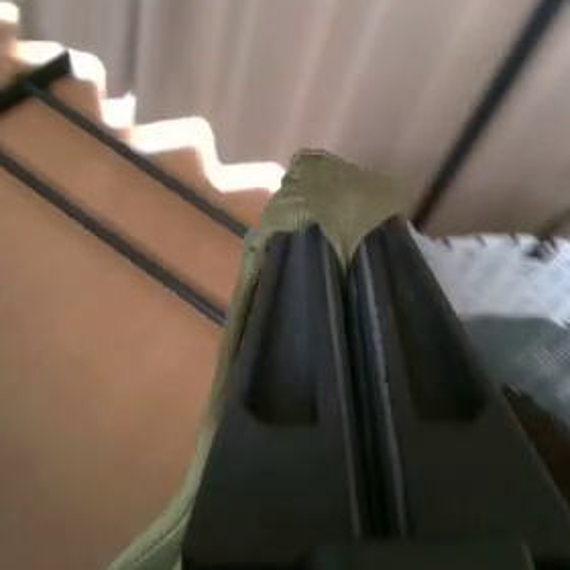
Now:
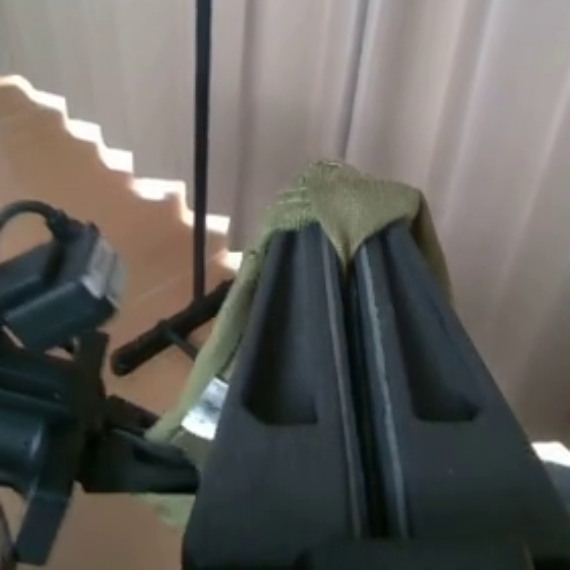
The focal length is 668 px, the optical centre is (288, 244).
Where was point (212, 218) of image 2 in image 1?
out of view
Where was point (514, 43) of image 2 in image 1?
out of view
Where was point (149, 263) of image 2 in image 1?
out of view
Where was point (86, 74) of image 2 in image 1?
out of view
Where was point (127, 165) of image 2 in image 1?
out of view
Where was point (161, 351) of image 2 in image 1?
out of view
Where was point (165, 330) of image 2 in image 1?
out of view
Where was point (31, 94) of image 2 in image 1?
out of view
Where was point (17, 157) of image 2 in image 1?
out of view
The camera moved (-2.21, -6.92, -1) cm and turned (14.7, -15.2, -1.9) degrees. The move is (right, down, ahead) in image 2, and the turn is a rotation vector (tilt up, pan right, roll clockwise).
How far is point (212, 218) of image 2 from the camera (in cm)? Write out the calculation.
Same point in image 1: out of view, so can't triangulate
Estimated depth ≈ 151.0 cm
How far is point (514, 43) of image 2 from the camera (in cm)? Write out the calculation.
Same point in image 1: out of view, so can't triangulate
Estimated depth ≈ 80.2 cm
